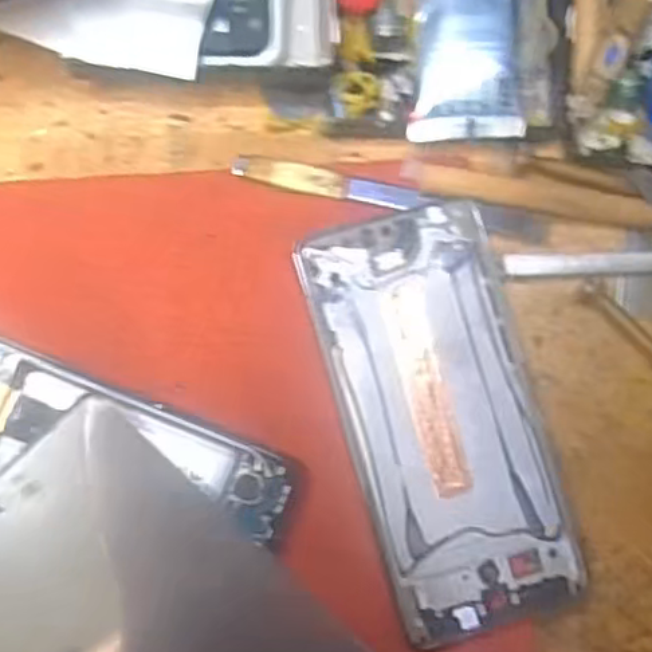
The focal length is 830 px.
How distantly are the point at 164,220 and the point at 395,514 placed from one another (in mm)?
144

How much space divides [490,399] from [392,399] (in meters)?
0.04

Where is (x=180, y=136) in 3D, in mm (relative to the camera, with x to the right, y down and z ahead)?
(-58, -76, 340)

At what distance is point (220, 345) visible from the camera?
32.1 cm

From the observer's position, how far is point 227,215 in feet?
1.08

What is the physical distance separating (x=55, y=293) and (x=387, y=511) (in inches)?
5.93

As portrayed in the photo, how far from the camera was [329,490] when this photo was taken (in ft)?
1.02

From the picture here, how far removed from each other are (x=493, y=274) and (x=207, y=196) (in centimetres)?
11.7

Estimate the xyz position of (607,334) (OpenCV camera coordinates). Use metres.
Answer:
(0.116, 0.004, 0.343)

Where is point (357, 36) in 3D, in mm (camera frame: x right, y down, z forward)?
(13, -116, 341)

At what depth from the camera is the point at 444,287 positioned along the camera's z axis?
32.7cm

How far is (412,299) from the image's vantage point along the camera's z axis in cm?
32.6

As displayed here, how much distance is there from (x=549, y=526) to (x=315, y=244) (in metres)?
0.14

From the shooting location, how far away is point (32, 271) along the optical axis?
12.61 inches

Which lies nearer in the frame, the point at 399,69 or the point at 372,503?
the point at 372,503

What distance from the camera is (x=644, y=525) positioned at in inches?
13.04

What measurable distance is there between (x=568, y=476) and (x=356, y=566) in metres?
0.09

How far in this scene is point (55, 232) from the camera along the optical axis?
32.6cm

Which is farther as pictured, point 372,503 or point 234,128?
point 234,128

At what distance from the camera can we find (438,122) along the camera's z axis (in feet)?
1.08

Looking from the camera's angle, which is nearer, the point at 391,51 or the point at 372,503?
the point at 372,503
